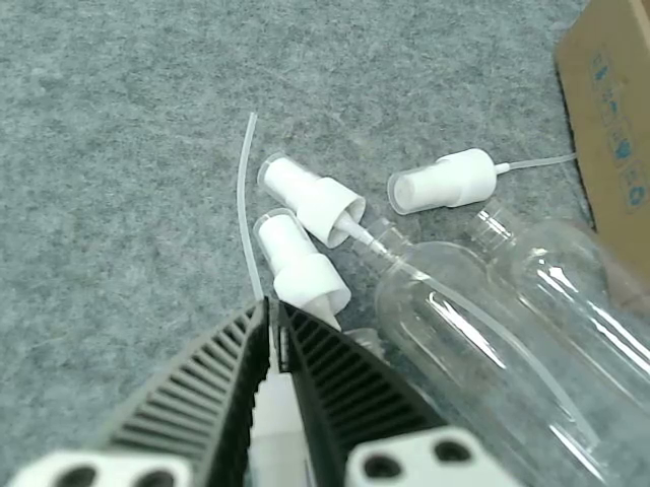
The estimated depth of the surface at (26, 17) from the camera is 8.1 inches.
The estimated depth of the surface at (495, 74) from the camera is 8.9 inches.
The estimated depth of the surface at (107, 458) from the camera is 2.7 inches.
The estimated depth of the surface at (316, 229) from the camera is 6.9 inches.
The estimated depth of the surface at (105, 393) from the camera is 5.7 inches.
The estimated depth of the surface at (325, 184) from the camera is 7.0 inches.
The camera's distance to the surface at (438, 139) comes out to 8.2 inches.
